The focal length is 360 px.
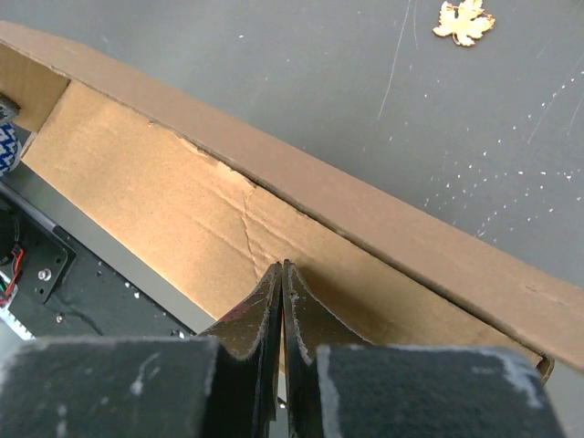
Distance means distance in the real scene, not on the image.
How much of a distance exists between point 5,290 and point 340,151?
421 millimetres

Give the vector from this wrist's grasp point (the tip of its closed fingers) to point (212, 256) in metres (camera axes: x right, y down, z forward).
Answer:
(-0.031, -0.005, 0.006)

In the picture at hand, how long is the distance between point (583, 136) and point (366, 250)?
25.7cm

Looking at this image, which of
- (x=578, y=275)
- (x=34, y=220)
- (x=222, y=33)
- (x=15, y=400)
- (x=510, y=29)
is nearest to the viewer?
(x=15, y=400)

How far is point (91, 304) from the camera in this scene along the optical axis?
0.386 meters

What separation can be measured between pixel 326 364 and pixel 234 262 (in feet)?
0.402

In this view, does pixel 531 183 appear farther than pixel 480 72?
No

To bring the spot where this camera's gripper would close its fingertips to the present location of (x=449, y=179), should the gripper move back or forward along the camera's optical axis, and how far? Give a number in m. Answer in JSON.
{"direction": "forward", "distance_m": 0.151}

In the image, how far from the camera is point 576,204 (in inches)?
10.68

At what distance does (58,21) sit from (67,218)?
264 millimetres

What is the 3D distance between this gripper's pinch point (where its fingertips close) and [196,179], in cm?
5.8

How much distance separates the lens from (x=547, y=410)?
30 millimetres

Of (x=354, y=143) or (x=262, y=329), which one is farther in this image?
(x=354, y=143)

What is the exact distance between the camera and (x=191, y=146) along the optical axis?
0.169m

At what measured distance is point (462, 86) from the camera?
1.003 feet

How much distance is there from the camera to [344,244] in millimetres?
139

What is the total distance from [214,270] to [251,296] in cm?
5.2

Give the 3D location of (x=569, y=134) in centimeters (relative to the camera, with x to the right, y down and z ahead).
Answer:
(21.9, -6.9, 27.8)

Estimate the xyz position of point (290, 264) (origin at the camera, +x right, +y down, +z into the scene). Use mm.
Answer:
(-1, 17, 142)

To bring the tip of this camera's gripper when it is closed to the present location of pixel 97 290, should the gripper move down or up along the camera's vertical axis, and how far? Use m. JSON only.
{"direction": "down", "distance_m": 0.055}

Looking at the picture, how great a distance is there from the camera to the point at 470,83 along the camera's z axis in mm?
304

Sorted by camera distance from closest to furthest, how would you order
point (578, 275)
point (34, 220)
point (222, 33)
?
point (578, 275) → point (222, 33) → point (34, 220)

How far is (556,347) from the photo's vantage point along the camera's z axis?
0.302ft

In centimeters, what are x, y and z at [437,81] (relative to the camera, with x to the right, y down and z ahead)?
(12.8, -12.3, 31.2)

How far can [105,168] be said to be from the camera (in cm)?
17.9

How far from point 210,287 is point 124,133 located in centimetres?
9.2

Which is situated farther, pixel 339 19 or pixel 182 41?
pixel 182 41
